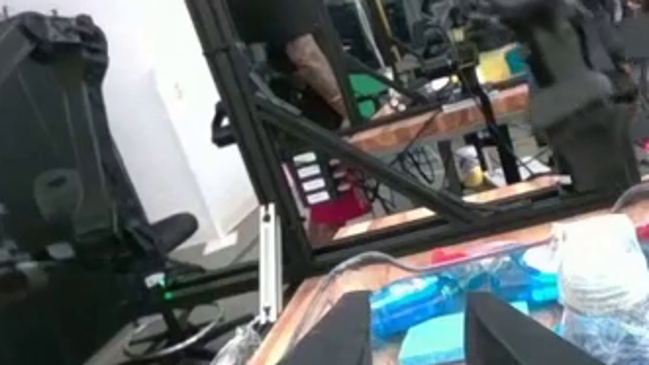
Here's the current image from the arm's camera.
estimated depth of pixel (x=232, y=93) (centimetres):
80.3
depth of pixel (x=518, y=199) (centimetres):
78.3
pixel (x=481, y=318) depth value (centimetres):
9.4
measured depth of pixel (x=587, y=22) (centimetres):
44.9
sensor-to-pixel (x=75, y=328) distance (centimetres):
323.2
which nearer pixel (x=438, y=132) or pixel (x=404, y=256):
pixel (x=404, y=256)
